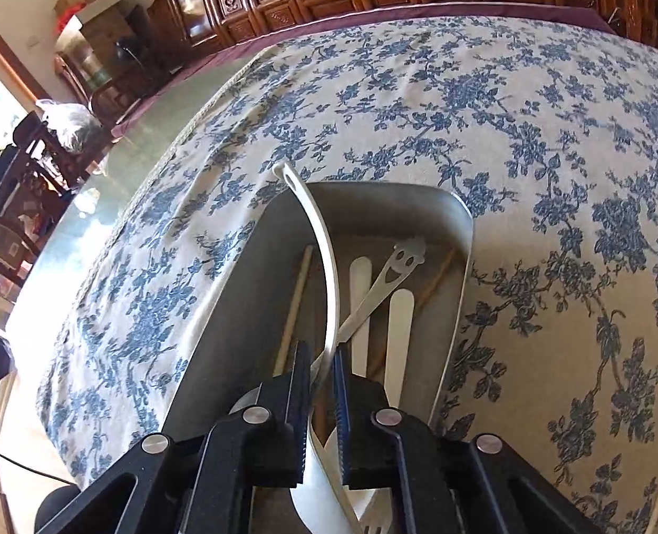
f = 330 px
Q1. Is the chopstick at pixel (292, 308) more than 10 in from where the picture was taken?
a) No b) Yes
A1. a

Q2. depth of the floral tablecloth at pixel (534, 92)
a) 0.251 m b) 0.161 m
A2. a

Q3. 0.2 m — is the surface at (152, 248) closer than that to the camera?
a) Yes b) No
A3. b

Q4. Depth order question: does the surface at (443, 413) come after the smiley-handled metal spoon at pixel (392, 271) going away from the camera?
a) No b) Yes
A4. a

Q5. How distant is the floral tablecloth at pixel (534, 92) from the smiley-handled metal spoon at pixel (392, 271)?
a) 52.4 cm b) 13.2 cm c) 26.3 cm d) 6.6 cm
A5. c

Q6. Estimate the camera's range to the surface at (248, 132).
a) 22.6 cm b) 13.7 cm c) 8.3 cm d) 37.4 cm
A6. d

